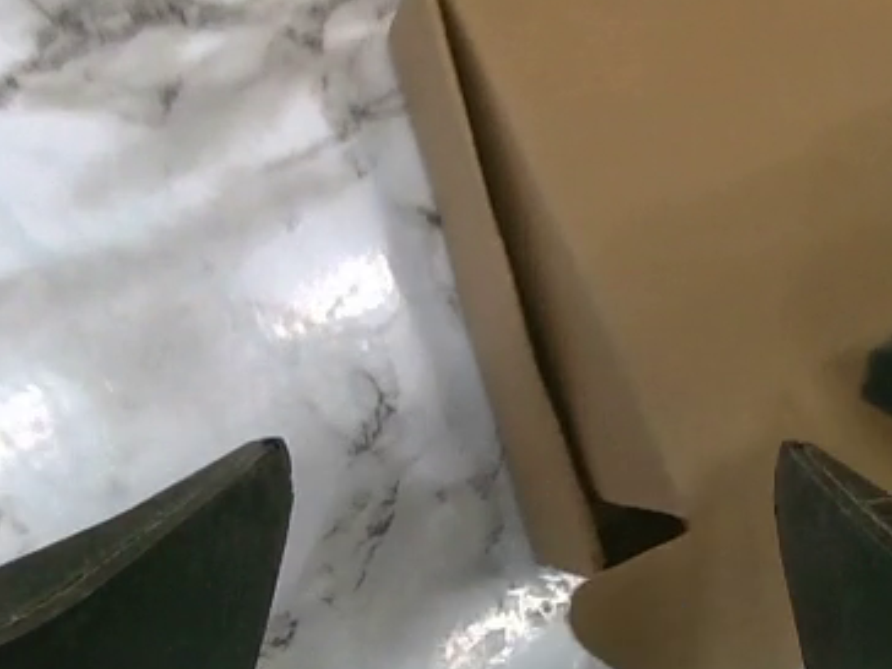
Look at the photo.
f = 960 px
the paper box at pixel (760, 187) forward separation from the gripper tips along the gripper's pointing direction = 3 inches
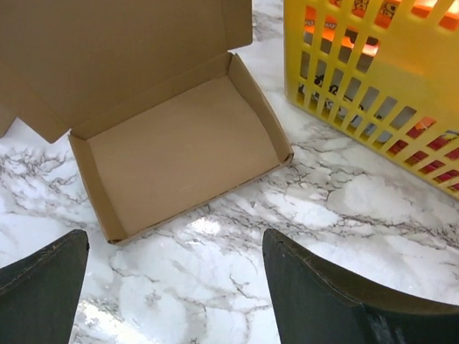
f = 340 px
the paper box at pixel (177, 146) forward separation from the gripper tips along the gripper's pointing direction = 8 inches
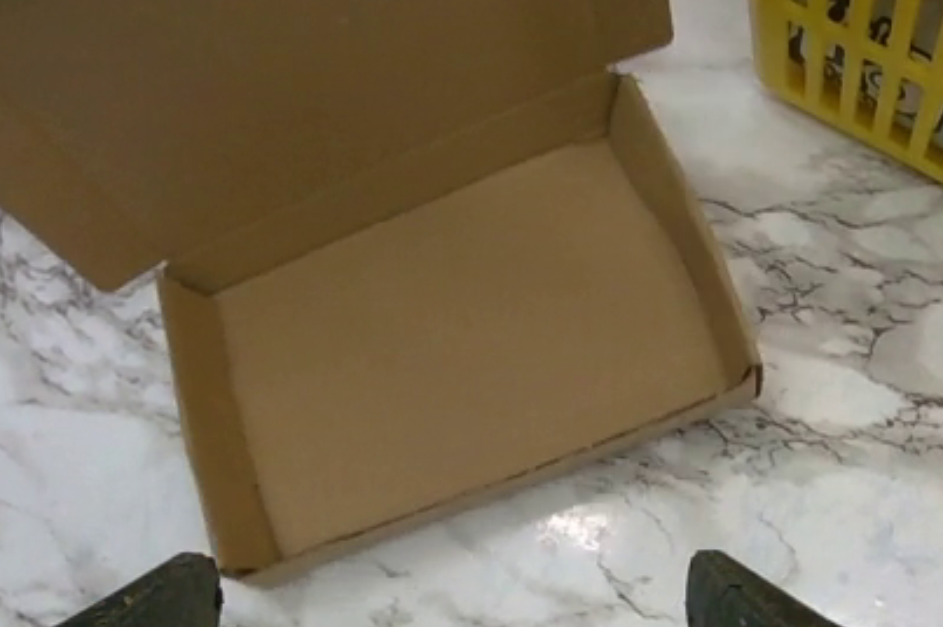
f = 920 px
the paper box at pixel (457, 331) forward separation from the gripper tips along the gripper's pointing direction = 8 inches
